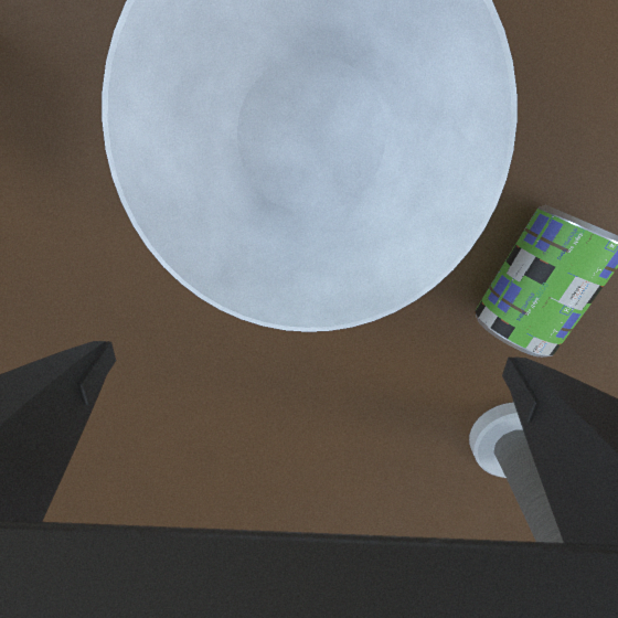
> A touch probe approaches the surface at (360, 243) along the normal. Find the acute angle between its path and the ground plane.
about 31°
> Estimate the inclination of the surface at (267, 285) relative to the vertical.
about 27°
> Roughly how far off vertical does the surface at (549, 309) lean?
about 78°
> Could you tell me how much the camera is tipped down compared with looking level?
about 66°
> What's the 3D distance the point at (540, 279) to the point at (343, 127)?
about 0.197m
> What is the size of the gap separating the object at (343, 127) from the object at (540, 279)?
about 0.088m
